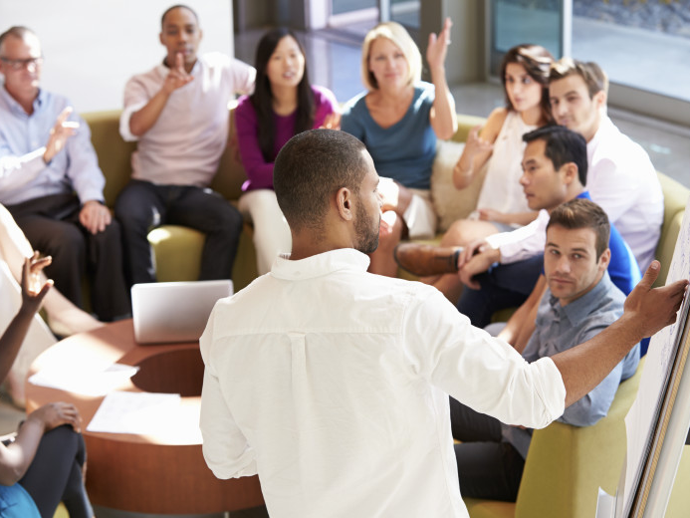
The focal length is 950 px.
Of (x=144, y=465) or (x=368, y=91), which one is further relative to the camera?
(x=368, y=91)

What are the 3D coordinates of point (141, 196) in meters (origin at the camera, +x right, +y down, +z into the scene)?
(-0.96, -0.30, 4.51)

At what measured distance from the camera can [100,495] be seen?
289cm

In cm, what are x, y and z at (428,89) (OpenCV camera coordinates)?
(39, -79, 443)

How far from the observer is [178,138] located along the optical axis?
466 cm

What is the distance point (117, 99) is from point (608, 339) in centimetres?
558

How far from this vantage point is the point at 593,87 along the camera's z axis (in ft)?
12.0

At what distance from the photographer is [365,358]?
5.20 feet

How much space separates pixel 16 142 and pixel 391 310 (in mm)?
3264

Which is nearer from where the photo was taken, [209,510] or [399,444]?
[399,444]

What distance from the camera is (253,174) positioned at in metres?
4.49

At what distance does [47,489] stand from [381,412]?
130 centimetres

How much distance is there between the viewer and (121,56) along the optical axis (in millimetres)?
6600

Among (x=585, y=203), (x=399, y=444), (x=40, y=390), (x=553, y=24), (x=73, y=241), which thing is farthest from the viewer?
(x=553, y=24)

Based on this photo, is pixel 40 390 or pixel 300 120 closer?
pixel 40 390

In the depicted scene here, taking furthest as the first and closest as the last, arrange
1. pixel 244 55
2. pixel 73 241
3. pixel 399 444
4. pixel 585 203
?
pixel 244 55
pixel 73 241
pixel 585 203
pixel 399 444

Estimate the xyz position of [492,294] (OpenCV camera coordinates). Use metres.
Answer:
(0.58, 0.14, 3.76)

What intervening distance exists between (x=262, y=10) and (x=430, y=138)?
6957 mm

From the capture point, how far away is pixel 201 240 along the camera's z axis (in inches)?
176

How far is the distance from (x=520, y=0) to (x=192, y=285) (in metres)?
5.60

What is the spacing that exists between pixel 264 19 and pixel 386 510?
981 cm

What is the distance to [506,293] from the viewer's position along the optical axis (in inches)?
147

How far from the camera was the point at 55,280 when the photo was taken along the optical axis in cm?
426
